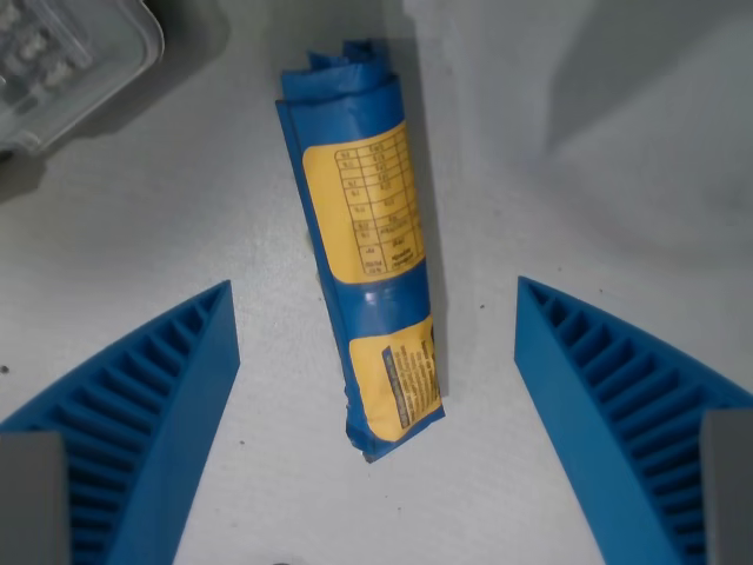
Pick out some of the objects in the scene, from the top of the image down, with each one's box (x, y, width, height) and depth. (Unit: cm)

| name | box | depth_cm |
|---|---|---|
| clear plastic container | [0, 0, 164, 154] | 21.5 |
| blue rolled plastic package | [276, 41, 169, 420] | 21.7 |

